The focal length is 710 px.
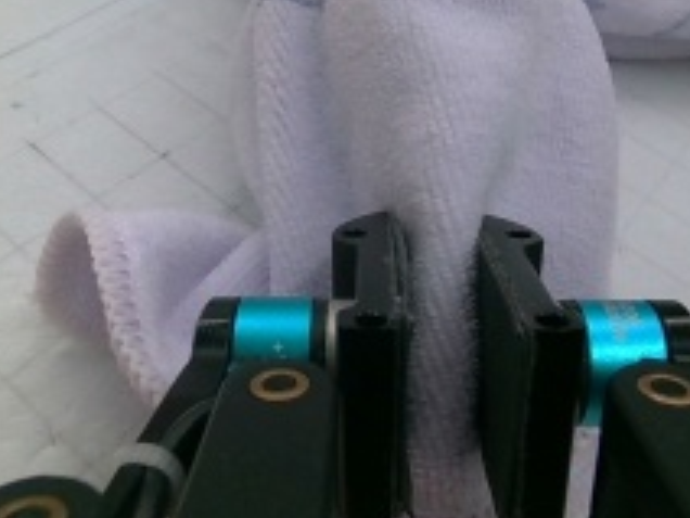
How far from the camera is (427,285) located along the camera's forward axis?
99 millimetres

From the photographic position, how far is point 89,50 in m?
0.192

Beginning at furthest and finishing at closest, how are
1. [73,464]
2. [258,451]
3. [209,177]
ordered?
[209,177], [73,464], [258,451]

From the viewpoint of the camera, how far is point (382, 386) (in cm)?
7.7

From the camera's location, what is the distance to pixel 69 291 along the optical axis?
5.01 inches

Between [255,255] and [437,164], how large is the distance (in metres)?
0.046

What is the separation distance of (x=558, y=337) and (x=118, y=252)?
0.217ft

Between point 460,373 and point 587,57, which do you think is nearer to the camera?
point 460,373

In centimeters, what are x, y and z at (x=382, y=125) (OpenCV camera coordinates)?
(0.6, -2.1, 11.2)

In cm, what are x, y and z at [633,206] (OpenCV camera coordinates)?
(7.5, -1.4, 18.1)

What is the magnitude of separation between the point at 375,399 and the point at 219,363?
19 millimetres

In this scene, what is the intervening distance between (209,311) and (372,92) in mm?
48

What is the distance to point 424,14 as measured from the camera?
0.383ft

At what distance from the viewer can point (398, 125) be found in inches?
4.30

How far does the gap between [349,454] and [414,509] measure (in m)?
0.021

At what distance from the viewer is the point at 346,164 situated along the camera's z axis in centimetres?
12.2

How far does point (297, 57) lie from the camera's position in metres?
0.129

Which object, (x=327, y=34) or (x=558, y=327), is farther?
(x=327, y=34)

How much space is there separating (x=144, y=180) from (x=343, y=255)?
8.5 cm

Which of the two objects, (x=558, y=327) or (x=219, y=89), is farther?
(x=219, y=89)

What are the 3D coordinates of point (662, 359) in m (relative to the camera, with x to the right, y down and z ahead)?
(0.034, 0.011, 0.075)

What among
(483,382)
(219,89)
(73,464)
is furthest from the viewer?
(219,89)

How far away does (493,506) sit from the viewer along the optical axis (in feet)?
0.284
